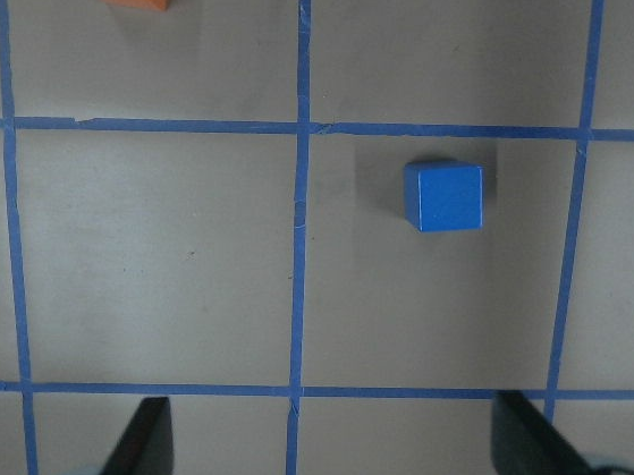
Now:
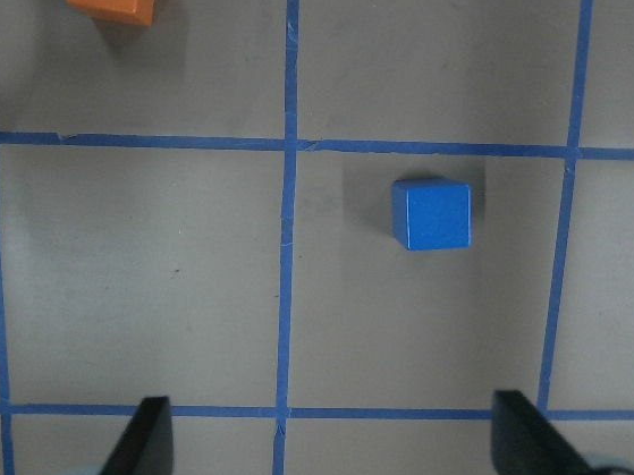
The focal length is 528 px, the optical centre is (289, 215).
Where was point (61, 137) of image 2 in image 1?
[78, 122]
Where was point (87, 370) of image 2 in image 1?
[106, 349]
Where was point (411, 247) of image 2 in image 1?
[422, 229]
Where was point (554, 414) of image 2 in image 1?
[563, 393]
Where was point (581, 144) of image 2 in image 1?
[593, 126]
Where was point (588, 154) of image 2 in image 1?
[599, 136]
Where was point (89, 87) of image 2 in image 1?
[104, 72]
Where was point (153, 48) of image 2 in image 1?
[167, 32]
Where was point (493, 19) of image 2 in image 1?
[506, 1]
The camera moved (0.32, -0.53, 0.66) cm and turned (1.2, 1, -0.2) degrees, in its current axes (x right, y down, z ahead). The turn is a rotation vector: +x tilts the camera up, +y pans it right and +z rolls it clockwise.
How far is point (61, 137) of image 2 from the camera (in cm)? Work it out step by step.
Same point in image 1: (78, 122)
Lens distortion: small
Corrected for the turn = (78, 122) rotated by (-1.2, -1, 0.2) degrees = (68, 132)
Parallax in x = 68 − 61 = 7 px, too small to triangulate
Depth by eye ≈ 43.4 cm
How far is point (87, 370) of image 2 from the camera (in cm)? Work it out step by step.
Same point in image 1: (106, 349)
Lens distortion: small
Corrected for the turn = (106, 349) rotated by (-1.2, -1, 0.2) degrees = (94, 361)
Parallax in y = 361 − 370 = -9 px, too small to triangulate
Depth by eye ≈ 46.6 cm
